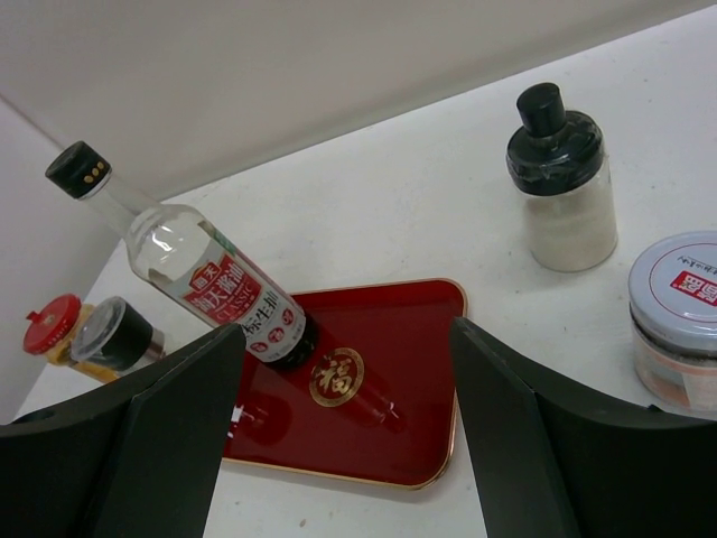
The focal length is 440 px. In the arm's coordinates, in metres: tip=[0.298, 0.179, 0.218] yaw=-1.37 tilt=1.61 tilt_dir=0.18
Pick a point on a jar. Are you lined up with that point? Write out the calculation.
Jar: at (680, 317)
Where the gripper would land, going straight down: (503, 487)
Offset right in the picture: about 0.115 m
Offset up in the picture: about 0.033 m
Picture right, in the arm's axes = (cos(yaw), sin(yaw)) = (cos(-1.37), sin(-1.37)) = (0.199, -0.980)
Picture up, in the arm's axes = (-sin(yaw), cos(yaw)) = (0.980, 0.199)
Move = offset right * picture right + offset up * picture up = 0.115 * (0.199, -0.980) + 0.033 * (0.980, 0.199) = (0.055, -0.106) m
Goal = tip + move = (0.298, 0.179) + (0.055, -0.106) = (0.353, 0.073) m
Distance to move = sqrt(0.055^2 + (-0.106)^2) = 0.119 m
Lined up (within 0.02 m)? 0.119 >= 0.02, so no
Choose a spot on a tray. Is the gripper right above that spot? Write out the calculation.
Tray: at (387, 430)
Where the gripper would land, going straight down: (503, 487)
Offset right in the picture: about -0.077 m
Offset up in the picture: about 0.051 m
Picture right, in the arm's axes = (cos(yaw), sin(yaw)) = (cos(-1.37), sin(-1.37)) = (0.199, -0.980)
Picture up, in the arm's axes = (-sin(yaw), cos(yaw)) = (0.980, 0.199)
Move = offset right * picture right + offset up * picture up = -0.077 * (0.199, -0.980) + 0.051 * (0.980, 0.199) = (0.035, 0.086) m
Goal = tip + move = (0.298, 0.179) + (0.035, 0.086) = (0.333, 0.265) m
Distance to move = sqrt(0.035^2 + 0.086^2) = 0.093 m
Lined up (within 0.02 m)? 0.093 >= 0.02, so no
